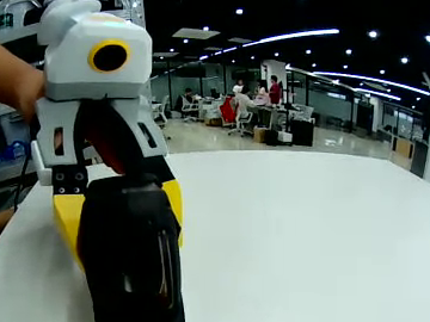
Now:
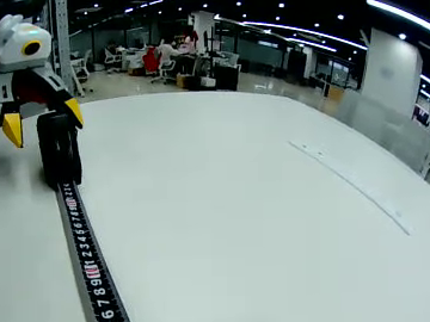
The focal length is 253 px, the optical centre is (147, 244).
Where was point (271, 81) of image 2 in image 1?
[342, 136]
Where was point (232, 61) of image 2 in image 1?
[306, 114]
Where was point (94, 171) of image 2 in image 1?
[208, 315]
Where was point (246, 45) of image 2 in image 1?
[317, 98]
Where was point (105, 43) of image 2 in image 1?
[182, 90]
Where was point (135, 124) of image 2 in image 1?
[255, 201]
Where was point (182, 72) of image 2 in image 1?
[259, 124]
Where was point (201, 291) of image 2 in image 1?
out of view
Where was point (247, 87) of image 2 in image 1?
[320, 143]
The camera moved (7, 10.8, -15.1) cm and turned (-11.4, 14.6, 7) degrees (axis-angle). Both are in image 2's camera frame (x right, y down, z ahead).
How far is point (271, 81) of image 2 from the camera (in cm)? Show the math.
In image 1: (342, 136)
Lens distortion: too large to triangulate
Estimated depth ~ 443.3 cm
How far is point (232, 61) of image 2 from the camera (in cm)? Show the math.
In image 1: (306, 114)
Lens distortion: too large to triangulate
Estimated depth ~ 392.3 cm
